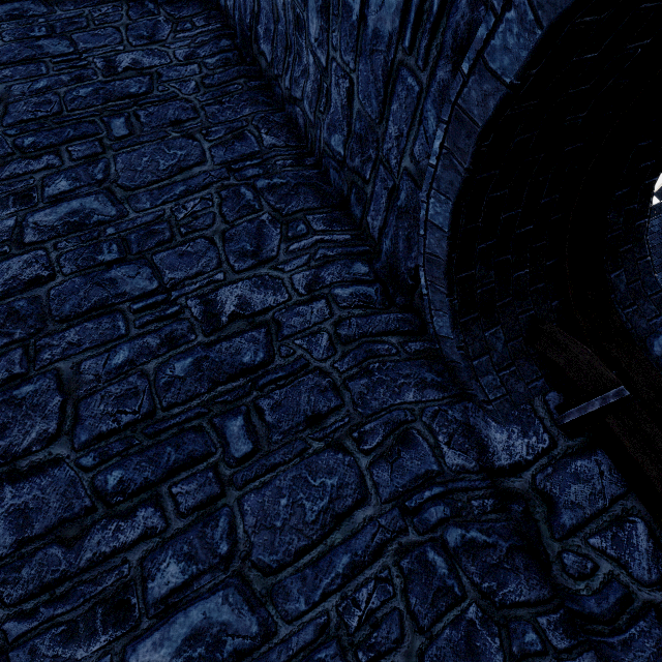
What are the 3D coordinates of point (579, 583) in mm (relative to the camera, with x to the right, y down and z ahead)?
(1572, 1598, 2092)

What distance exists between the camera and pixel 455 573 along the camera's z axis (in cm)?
223

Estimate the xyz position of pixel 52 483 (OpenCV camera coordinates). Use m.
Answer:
(-1.89, 1.03, 2.24)

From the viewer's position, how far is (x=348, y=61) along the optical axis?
2.46 metres

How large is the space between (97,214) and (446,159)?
3.08 m

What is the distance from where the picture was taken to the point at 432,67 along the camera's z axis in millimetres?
1773

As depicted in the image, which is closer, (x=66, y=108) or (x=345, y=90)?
(x=345, y=90)

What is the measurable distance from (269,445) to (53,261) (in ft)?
8.11

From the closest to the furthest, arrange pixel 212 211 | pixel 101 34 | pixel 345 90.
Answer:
pixel 345 90
pixel 212 211
pixel 101 34

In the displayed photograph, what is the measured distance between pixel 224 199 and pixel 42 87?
2589 mm

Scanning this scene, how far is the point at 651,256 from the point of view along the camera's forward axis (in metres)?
2.95

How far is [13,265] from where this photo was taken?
9.29 feet

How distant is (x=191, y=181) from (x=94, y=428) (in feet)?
7.93

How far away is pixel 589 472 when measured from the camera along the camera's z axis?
7.66ft

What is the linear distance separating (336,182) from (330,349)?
1726 millimetres

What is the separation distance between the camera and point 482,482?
2443 millimetres

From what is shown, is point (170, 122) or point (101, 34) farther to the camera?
point (101, 34)

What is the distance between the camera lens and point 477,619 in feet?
7.04

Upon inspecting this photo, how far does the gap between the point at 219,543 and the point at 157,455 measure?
739 millimetres

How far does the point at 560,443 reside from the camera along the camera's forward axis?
7.86 ft

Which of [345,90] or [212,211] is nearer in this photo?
[345,90]

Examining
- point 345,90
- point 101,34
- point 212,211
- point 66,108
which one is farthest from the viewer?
point 101,34

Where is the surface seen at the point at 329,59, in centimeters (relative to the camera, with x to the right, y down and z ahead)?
(-1, -221, 269)
